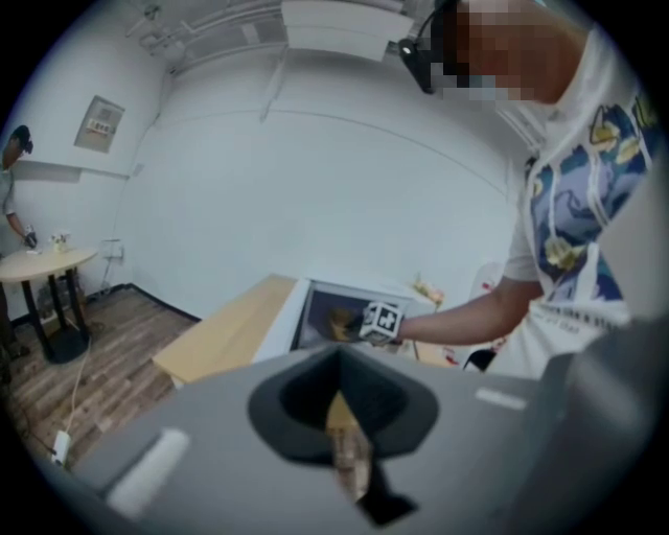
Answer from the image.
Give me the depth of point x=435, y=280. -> 1256 mm, roughly.
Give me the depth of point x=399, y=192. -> 1117 mm, roughly.
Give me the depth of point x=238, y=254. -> 1162 mm, roughly.
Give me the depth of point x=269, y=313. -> 648 mm, roughly.
